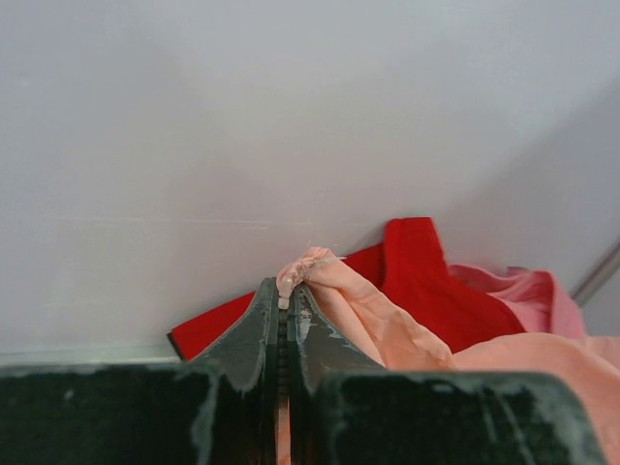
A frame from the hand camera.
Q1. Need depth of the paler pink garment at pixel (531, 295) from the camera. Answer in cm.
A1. I'd estimate 67.0 centimetres.

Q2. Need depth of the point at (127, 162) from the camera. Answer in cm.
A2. I'd estimate 45.9 centimetres.

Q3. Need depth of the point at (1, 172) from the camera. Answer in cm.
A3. I'd estimate 42.5 centimetres.

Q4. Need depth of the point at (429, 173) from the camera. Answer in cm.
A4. I'd estimate 59.5 centimetres.

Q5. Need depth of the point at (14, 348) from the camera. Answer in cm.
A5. I'd estimate 57.8 centimetres.

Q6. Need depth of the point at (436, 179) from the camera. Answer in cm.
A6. I'd estimate 60.4 centimetres.

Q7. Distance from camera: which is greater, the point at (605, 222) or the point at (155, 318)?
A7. The point at (605, 222) sits farther back.

